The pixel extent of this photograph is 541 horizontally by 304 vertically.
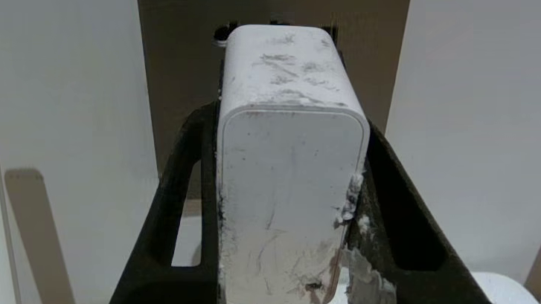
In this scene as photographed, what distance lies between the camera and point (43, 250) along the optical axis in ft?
0.659

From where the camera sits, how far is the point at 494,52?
19.0 cm

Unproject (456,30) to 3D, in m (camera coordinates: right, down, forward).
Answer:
(0.068, -0.045, 0.182)

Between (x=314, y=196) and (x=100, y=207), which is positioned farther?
(x=100, y=207)

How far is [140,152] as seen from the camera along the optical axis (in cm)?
18.4

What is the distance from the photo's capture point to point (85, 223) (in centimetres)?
19.8

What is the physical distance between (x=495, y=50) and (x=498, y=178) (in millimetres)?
64

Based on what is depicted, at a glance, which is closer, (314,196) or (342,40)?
(314,196)

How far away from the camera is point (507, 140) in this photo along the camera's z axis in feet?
0.704

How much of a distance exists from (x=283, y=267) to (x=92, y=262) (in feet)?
0.417

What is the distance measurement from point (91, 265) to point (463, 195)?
0.560 ft

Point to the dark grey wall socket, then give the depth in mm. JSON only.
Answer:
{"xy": [175, 25], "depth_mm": 153}

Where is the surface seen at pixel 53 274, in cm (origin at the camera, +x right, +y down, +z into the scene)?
(-9.7, 5.5, 20.9)

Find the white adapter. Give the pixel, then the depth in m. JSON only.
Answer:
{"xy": [288, 181], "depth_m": 0.103}

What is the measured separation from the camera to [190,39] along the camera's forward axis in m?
0.157

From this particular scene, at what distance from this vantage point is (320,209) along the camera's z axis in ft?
0.351

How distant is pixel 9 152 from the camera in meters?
0.174
